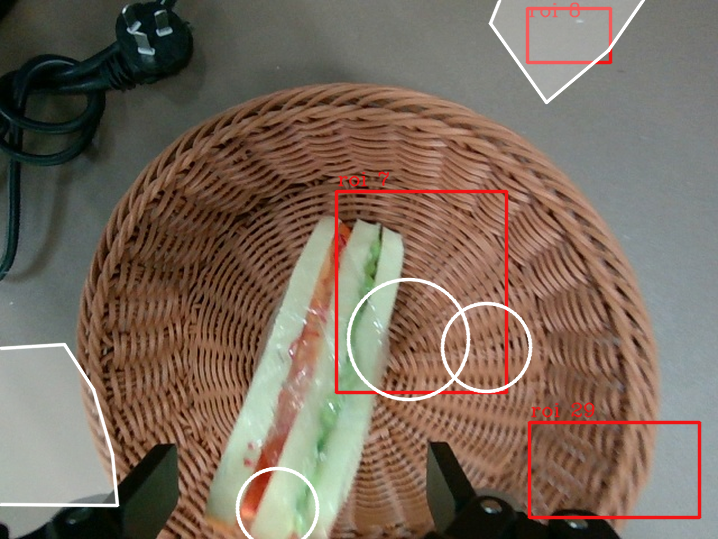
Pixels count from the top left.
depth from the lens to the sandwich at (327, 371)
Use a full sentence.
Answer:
In this image, the depth of the sandwich at (327, 371) is roughly 17.7 cm.
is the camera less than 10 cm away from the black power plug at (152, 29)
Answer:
No
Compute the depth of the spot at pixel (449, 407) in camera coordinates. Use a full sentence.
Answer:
The camera's distance to the spot at pixel (449, 407) comes out to 24.0 cm.
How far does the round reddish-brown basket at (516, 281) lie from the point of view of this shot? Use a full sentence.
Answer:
The distance from the camera to the round reddish-brown basket at (516, 281) is 23.1 cm.
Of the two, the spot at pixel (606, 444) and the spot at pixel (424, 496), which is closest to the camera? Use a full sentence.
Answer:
Of the spot at pixel (606, 444) and the spot at pixel (424, 496), the shallower in depth is the spot at pixel (606, 444).
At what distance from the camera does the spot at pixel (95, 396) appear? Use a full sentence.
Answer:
The spot at pixel (95, 396) lies at roughly 23.9 cm from the camera.
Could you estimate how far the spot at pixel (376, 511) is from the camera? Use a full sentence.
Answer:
The spot at pixel (376, 511) sits 26.2 cm from the camera.
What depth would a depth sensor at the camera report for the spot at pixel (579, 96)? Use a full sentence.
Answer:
The spot at pixel (579, 96) appears at a camera distance of 22.5 cm.
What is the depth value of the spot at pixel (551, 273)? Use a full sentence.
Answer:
The camera sees the spot at pixel (551, 273) at a depth of 20.9 cm.
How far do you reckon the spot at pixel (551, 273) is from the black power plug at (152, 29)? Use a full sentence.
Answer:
The direct distance between the spot at pixel (551, 273) and the black power plug at (152, 29) works out to 24.6 cm.
